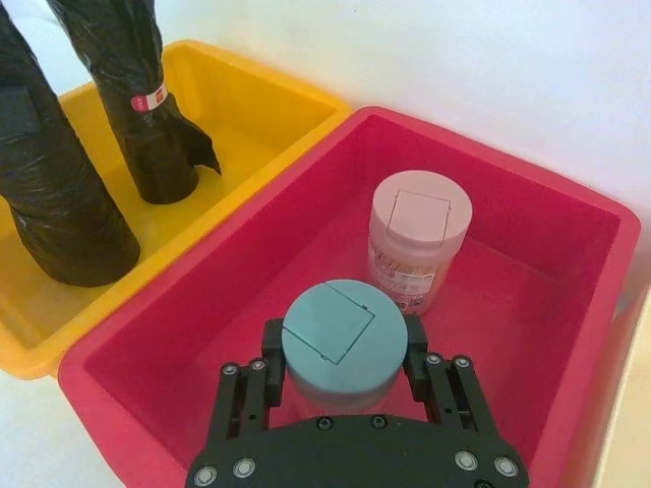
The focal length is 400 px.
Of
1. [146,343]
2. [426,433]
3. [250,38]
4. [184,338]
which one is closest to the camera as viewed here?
[426,433]

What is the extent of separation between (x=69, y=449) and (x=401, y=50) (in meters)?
0.30

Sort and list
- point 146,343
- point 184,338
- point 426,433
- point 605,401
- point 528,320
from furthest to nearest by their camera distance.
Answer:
1. point 528,320
2. point 184,338
3. point 146,343
4. point 605,401
5. point 426,433

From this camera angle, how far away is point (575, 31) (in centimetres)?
19.2

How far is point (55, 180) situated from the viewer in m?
0.20

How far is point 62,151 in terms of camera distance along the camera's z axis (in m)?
0.20

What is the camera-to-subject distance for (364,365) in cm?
14.5

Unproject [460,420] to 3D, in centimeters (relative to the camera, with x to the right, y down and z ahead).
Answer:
(4.0, 5.3, 11.9)

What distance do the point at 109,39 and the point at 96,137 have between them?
119 mm

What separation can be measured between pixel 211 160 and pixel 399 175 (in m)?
0.17

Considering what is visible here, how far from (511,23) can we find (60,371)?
0.27 metres

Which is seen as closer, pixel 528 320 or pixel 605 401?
pixel 605 401

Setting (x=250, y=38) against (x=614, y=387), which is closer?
(x=614, y=387)

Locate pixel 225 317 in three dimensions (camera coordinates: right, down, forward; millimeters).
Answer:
(-60, 44, 237)

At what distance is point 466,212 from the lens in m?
0.20

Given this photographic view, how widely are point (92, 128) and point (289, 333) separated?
0.25 m

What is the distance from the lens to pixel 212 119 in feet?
1.21

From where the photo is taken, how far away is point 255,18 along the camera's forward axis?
1.000 feet

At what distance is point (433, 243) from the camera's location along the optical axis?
0.19m

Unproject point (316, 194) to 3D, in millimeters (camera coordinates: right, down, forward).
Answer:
(-7, -32, 260)

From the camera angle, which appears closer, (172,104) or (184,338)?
(184,338)

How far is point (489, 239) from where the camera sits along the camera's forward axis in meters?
0.28

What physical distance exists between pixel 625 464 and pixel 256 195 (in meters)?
0.23
